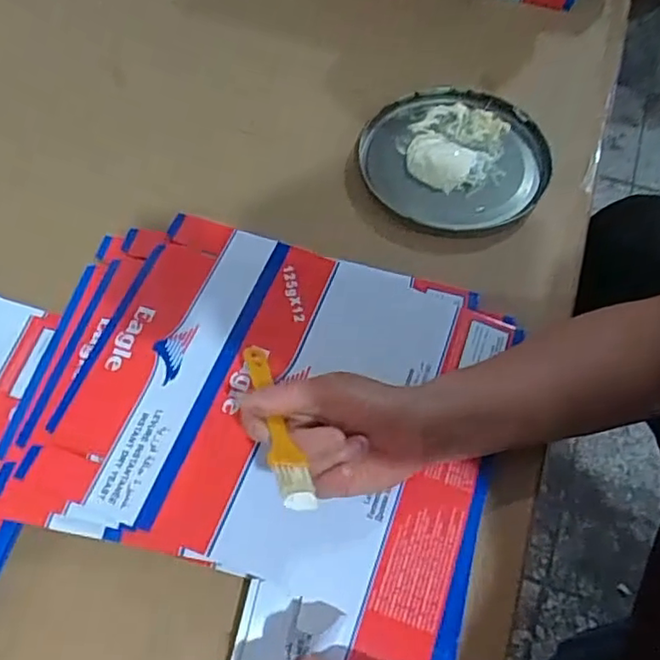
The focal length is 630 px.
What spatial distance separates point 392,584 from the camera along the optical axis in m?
0.379

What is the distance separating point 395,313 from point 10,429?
28.3 centimetres

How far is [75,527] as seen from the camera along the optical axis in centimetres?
39.6

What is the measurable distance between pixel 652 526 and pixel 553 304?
80.1 cm

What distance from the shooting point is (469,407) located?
394mm

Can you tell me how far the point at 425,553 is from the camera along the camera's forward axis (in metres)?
0.390

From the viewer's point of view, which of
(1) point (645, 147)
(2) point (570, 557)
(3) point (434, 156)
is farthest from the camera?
(1) point (645, 147)

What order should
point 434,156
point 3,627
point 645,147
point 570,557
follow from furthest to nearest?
point 645,147 → point 570,557 → point 434,156 → point 3,627

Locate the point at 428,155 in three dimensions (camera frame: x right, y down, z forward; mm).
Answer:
(88, -156, 560)

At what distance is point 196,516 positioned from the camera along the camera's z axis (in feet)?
1.309

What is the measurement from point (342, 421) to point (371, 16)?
0.549m

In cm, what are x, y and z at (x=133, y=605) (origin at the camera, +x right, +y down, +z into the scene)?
(-12.1, 16.9, 38.4)

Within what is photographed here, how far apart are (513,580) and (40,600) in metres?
0.296

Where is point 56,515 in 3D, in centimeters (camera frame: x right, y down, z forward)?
(-17.4, 11.8, 39.8)

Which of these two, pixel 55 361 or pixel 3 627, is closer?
pixel 3 627

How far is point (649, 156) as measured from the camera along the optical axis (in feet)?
4.940

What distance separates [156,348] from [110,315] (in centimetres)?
5.5

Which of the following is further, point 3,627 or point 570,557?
point 570,557

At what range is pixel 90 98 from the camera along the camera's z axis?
714 mm

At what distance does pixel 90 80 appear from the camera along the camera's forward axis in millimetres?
689

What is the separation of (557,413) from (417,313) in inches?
4.90

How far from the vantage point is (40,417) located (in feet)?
1.417
